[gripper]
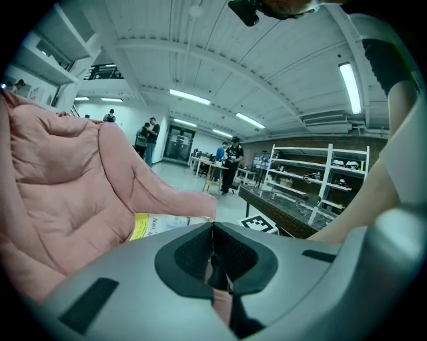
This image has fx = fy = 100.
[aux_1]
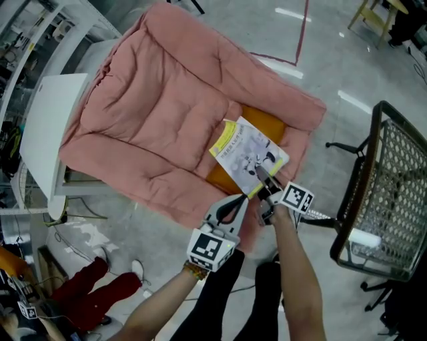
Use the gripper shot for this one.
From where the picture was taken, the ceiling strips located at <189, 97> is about 2.52 m away.
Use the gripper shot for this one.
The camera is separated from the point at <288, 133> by 3.47 m.
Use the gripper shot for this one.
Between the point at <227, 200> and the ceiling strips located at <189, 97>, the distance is 3.04 m.
